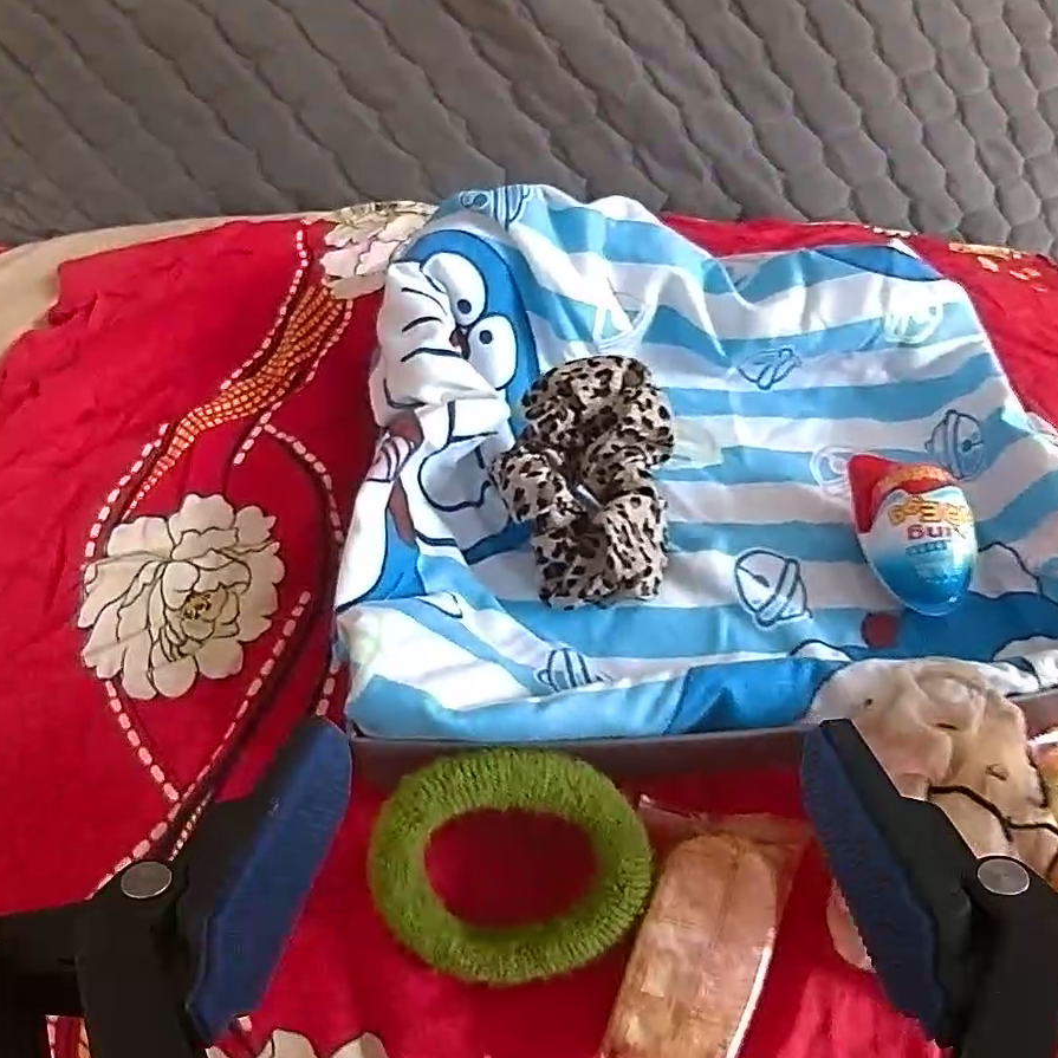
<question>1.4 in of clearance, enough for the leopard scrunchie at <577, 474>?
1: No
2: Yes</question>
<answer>1</answer>
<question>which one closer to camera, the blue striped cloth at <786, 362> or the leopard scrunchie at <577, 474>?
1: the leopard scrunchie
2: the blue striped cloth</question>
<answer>1</answer>
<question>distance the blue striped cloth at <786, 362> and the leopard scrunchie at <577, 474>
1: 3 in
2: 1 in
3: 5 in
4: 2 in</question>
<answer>3</answer>
